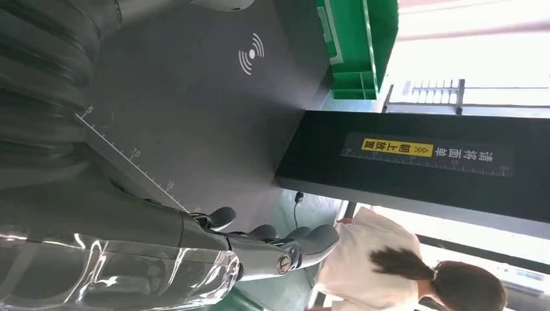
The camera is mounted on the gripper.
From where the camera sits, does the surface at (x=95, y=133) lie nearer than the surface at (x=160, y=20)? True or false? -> True.
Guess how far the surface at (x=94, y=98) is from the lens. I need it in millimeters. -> 217
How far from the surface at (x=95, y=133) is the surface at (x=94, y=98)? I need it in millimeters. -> 27
